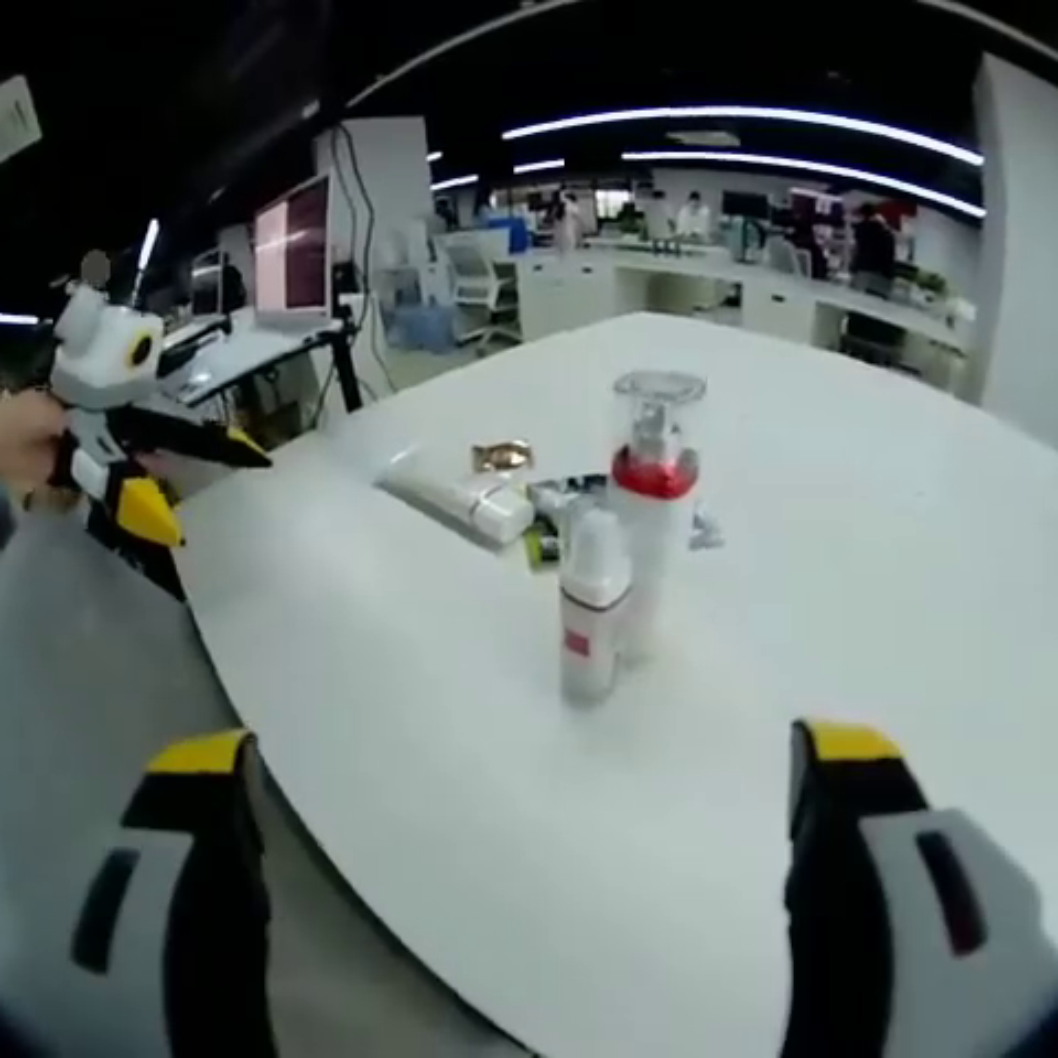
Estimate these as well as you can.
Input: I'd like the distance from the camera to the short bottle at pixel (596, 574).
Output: About 20 cm
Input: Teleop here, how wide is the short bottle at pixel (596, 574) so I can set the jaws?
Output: About 3 cm
